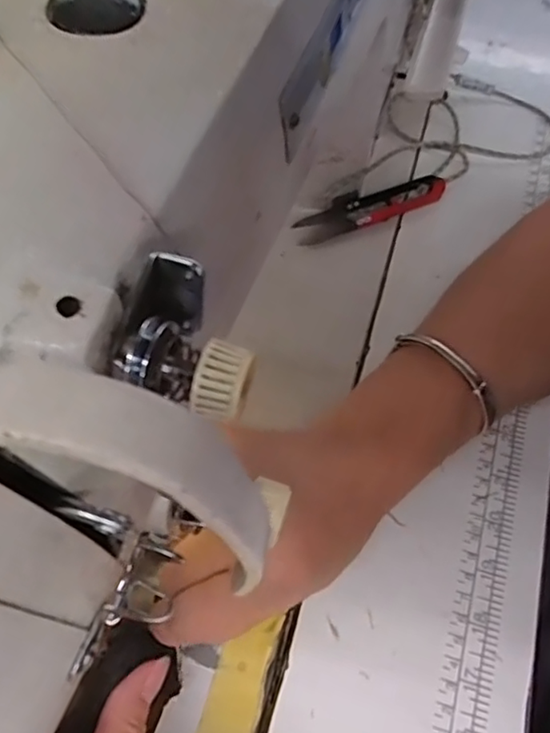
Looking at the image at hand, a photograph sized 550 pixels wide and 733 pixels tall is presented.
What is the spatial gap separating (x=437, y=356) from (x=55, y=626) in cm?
21.8

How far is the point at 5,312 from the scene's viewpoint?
0.105 meters

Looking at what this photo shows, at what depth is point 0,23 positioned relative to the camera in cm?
13.9

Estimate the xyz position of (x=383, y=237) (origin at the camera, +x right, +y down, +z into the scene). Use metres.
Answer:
(0.069, -0.082, 0.390)

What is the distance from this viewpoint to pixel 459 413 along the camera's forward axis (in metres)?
0.287

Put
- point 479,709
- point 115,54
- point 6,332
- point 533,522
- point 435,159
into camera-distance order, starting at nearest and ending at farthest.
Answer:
point 6,332
point 115,54
point 479,709
point 533,522
point 435,159

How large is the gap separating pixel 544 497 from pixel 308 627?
14.3cm

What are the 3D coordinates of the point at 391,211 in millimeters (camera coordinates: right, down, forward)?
(76, -101, 398)

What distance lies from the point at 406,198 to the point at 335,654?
28.2 centimetres

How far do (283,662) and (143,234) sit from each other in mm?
234

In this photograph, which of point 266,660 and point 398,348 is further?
point 398,348

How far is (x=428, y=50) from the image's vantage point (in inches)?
16.97

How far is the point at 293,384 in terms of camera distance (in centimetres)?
34.8

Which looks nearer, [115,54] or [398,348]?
[115,54]

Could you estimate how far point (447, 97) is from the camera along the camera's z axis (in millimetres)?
458

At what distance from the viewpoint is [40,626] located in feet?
0.366

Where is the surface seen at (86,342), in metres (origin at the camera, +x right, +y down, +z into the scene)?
(-0.033, -0.004, 0.106)

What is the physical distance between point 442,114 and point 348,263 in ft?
0.490

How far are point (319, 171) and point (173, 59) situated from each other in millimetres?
251

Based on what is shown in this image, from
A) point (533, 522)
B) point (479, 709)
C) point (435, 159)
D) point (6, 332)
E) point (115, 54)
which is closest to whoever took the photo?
point (6, 332)

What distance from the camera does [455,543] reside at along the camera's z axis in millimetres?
308

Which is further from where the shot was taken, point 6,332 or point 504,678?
point 504,678

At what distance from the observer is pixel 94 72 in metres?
0.133
